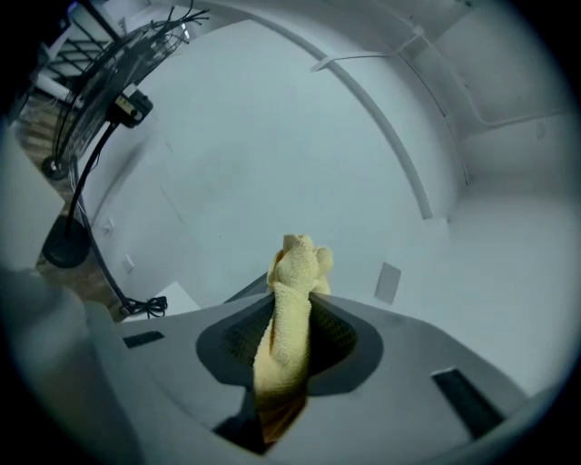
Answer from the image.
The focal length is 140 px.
> How far is the cloth at <295, 291> from where the picture was taken (cm)? Reply in plain English.
The depth is 9.2 cm.
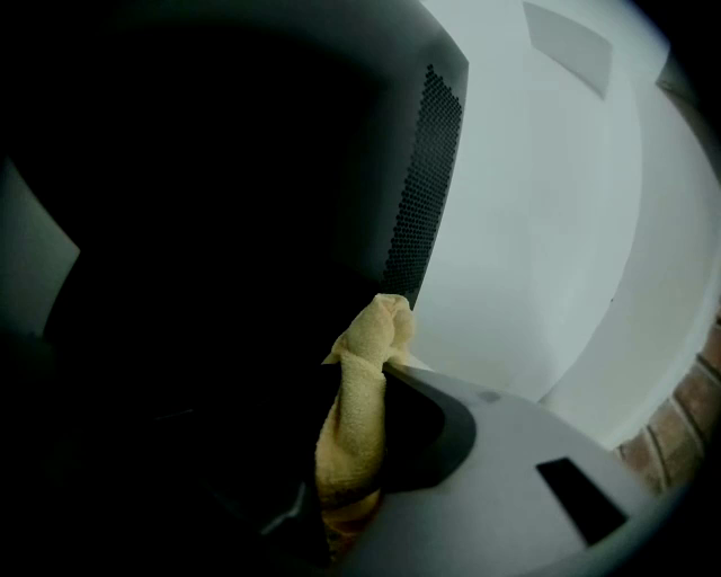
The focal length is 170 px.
> How far is the point at <391, 356> from where the picture was taken (cm)? Reply in plain English.
The depth is 10.1 cm.
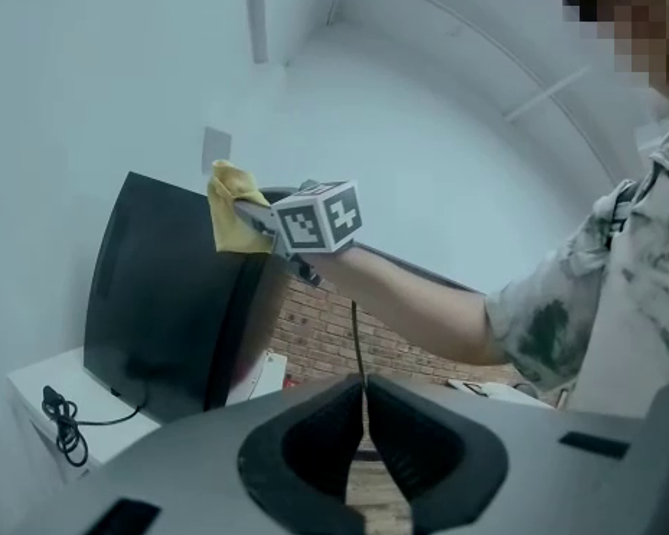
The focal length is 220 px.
> How far is the cloth at <229, 189> from where the picture was taken (cm)? Reply in plain English.
The depth is 31.5 cm.
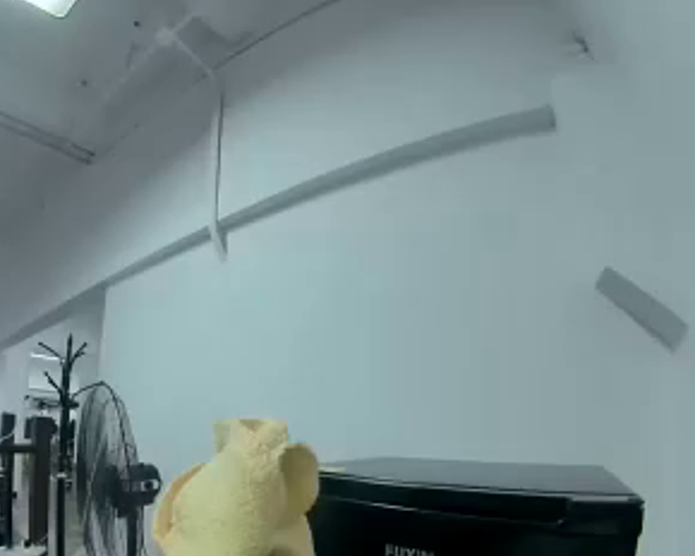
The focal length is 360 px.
> How far is the cloth at <216, 511> from where the picture was taken (cm)? Reply in plain English.
The depth is 7.8 cm.
